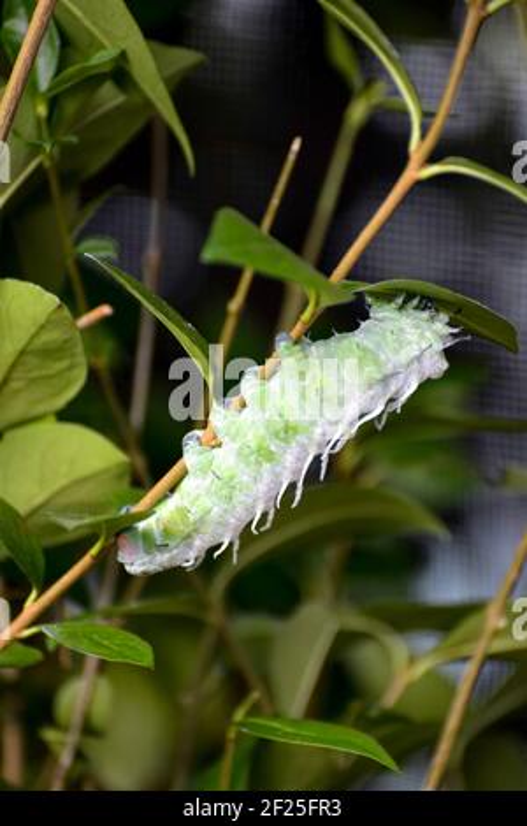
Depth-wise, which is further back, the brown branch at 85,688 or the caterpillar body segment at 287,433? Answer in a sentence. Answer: Between the brown branch at 85,688 and the caterpillar body segment at 287,433, the more distant from the lens is the brown branch.
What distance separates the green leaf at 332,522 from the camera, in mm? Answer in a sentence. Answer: The green leaf at 332,522 is at a depth of 657 millimeters.
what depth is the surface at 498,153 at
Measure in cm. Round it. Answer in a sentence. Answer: In camera coordinates, the surface at 498,153 has a depth of 88 centimeters.
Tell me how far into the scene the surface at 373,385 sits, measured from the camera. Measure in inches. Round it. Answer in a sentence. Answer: The estimated depth of the surface at 373,385 from the camera is 19 inches.
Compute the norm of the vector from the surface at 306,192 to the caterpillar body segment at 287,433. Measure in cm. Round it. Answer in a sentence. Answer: The direct distance between the surface at 306,192 and the caterpillar body segment at 287,433 works out to 50 centimeters.
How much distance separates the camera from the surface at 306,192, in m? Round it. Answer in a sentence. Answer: Along the camera's viewing axis, the surface at 306,192 is 0.96 meters out.
